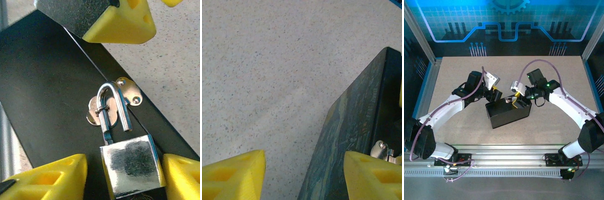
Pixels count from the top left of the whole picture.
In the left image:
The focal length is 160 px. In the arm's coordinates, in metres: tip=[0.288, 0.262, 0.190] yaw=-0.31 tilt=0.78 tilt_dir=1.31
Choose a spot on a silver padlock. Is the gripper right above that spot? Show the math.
Silver padlock: at (131, 164)
Going straight down, the gripper lands at: (124, 162)
Offset right in the picture ~ 0.003 m
Offset up in the picture ~ -0.001 m
Picture right, in the arm's axes = (cos(yaw), sin(yaw)) = (cos(-0.31), sin(-0.31)) = (0.952, -0.305)
Picture up, in the arm's axes = (-sin(yaw), cos(yaw)) = (0.305, 0.952)
Move = offset right * picture right + offset up * picture up = 0.003 * (0.952, -0.305) + (-0.001) * (0.305, 0.952) = (0.003, -0.002) m
Goal = tip + move = (0.288, 0.262) + (0.003, -0.002) = (0.291, 0.260) m
Length of the move = sqrt(0.003**2 + (-0.002)**2) = 0.004 m
Lined up (within 0.02 m)? 0.004 < 0.02, so yes
